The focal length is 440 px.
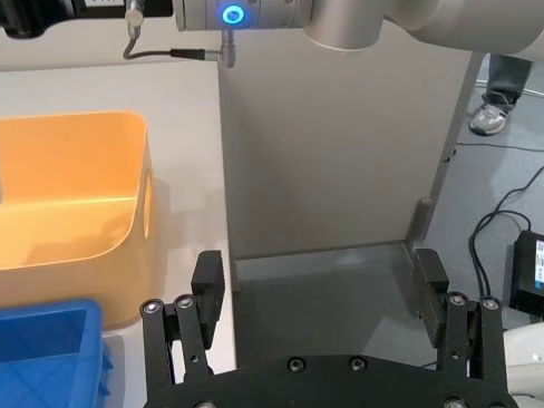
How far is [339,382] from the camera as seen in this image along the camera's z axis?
0.118m

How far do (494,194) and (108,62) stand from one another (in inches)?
52.72

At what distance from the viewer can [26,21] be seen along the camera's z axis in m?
0.223

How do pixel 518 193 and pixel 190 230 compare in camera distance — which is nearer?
pixel 190 230

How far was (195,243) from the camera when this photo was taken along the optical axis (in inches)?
19.02

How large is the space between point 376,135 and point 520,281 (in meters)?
0.599

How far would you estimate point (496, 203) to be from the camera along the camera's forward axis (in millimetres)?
1497

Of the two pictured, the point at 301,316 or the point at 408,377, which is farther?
the point at 301,316

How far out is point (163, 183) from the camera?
55.4cm

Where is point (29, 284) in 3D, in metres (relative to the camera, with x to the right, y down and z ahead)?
(-0.181, 0.061, 0.339)

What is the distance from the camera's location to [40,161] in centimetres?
46.3

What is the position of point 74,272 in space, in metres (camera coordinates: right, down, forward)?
(-0.148, 0.051, 0.337)

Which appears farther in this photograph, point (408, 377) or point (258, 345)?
point (258, 345)

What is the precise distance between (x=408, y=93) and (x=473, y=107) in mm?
1124

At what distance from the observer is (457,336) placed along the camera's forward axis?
13.8 centimetres

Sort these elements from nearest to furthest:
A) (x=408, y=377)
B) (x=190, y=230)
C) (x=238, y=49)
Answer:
(x=408, y=377) → (x=190, y=230) → (x=238, y=49)

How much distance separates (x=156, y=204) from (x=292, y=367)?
42.4cm

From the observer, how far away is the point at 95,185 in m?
0.491

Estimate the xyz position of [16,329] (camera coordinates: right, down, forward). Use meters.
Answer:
(-0.202, 0.099, 0.359)

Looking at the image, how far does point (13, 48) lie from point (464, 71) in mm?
848

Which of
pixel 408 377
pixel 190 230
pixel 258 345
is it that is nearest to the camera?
pixel 408 377

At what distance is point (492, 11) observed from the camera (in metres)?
0.307

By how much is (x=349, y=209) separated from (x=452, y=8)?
892 mm
